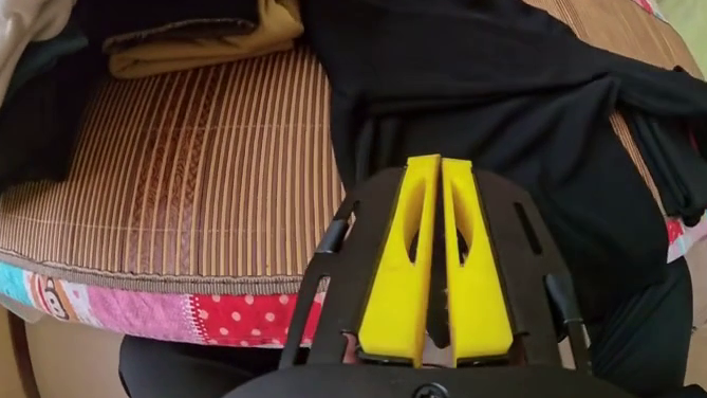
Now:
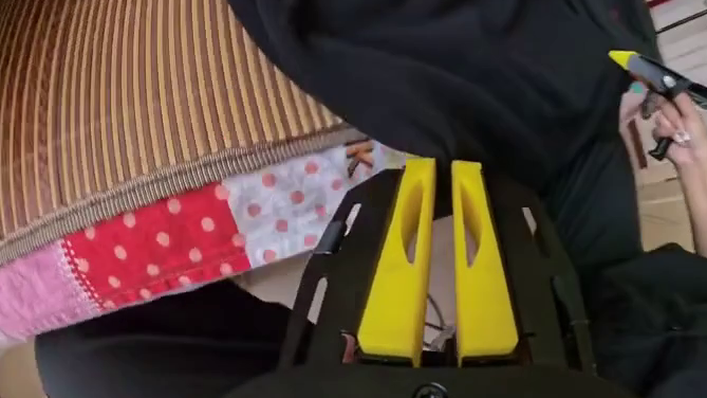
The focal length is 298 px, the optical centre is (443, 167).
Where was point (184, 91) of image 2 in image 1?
[303, 224]
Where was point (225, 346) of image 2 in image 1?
hidden
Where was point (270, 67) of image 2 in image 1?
hidden
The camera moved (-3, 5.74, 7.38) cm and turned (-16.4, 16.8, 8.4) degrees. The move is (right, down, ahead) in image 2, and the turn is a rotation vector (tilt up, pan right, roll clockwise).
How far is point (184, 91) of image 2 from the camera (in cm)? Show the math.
In image 1: (303, 224)
Lens distortion: too large to triangulate
Estimated depth ≈ 14.8 cm
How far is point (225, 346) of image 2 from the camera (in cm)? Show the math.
In image 1: hidden, so can't triangulate
Estimated depth ≈ 18.5 cm
